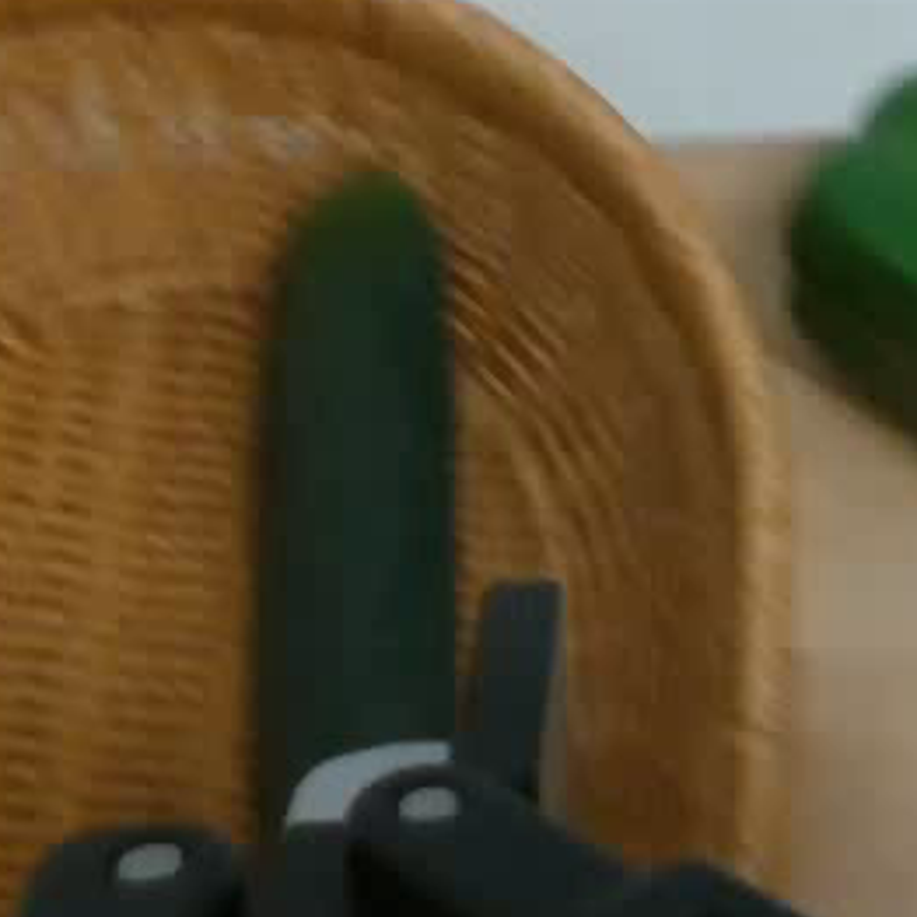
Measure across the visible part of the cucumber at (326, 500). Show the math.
Physical size ≈ 3.7 cm
Opposite edges: (257, 500), (453, 500)
Size in pixels = 453 - 257 = 196 px
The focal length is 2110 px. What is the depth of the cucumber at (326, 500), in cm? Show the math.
Distance from the camera = focal length · physical size / size in pixels = 2110 · 3.7 / 196 = 39.8 cm
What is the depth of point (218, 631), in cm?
43.1
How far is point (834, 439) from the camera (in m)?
0.443
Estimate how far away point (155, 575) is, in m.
0.436
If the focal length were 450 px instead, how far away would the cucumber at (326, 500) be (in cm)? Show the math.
Distance from the camera = focal length · physical size / size in pixels = 450 · 3.7 / 196 = 8.5 cm
